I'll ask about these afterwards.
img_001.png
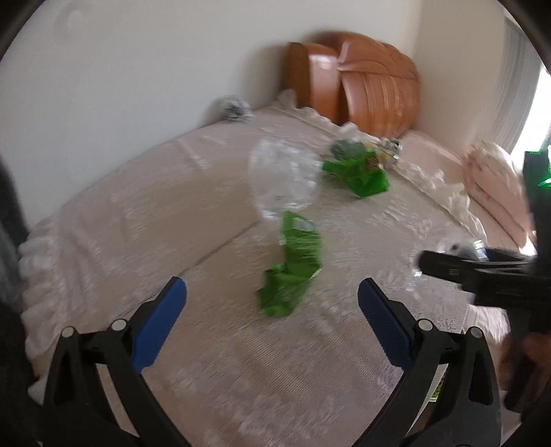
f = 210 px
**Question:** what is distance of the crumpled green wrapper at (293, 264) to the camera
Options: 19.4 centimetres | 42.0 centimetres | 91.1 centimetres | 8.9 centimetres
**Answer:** 19.4 centimetres

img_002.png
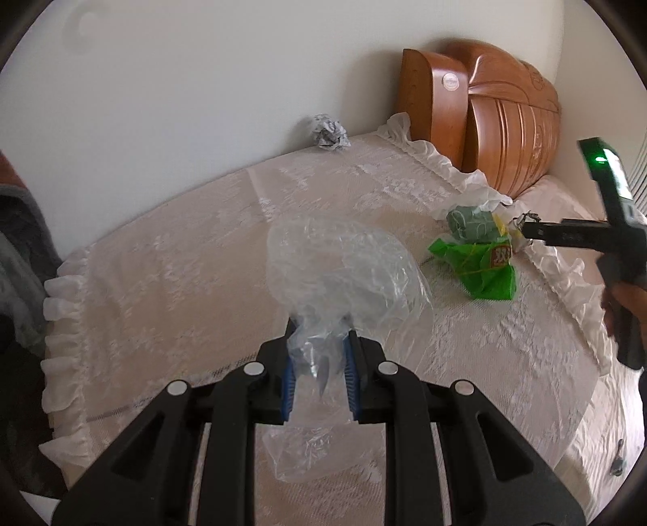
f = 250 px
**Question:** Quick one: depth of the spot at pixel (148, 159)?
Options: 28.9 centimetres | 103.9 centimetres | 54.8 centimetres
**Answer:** 28.9 centimetres

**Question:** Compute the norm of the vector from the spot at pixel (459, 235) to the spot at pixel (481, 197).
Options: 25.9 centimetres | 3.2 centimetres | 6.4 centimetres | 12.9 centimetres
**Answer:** 6.4 centimetres

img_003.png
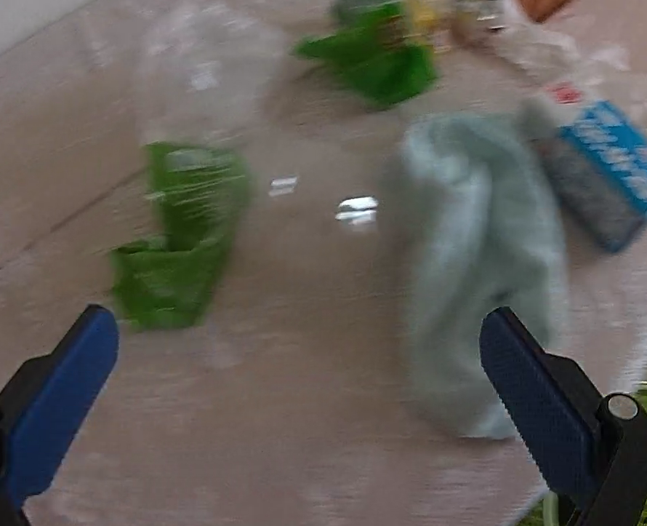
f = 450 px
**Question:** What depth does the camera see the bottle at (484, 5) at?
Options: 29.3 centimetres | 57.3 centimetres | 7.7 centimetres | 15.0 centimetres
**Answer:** 29.3 centimetres

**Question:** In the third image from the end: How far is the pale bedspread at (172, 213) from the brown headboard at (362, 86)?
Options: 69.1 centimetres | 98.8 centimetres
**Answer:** 69.1 centimetres

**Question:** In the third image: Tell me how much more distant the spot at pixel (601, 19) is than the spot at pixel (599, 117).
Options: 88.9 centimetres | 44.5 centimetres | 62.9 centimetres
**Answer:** 62.9 centimetres

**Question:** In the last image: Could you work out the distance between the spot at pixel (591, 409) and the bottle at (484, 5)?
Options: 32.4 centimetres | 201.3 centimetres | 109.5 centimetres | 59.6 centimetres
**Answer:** 32.4 centimetres

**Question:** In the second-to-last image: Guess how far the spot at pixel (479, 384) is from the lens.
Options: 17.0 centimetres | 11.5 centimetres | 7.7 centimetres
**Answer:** 17.0 centimetres

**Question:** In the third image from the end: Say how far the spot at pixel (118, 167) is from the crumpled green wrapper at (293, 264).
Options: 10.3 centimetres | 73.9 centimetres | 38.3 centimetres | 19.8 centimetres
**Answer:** 38.3 centimetres

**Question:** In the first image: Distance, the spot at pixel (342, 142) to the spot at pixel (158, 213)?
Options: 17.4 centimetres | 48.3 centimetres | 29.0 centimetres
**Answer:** 29.0 centimetres

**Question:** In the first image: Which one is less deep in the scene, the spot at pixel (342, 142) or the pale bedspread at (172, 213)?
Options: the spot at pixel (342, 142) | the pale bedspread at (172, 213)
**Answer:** the pale bedspread at (172, 213)

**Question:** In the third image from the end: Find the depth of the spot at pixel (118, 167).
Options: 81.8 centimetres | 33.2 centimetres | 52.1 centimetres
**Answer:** 33.2 centimetres

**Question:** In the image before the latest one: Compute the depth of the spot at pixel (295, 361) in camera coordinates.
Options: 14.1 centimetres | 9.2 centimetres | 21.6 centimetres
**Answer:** 9.2 centimetres

